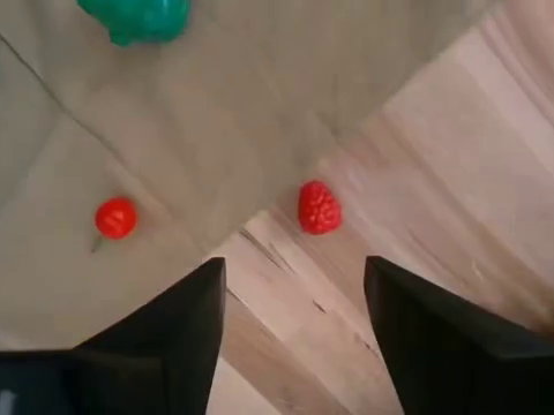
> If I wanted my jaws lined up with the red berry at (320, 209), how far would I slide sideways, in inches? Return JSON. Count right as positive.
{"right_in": 0.7}
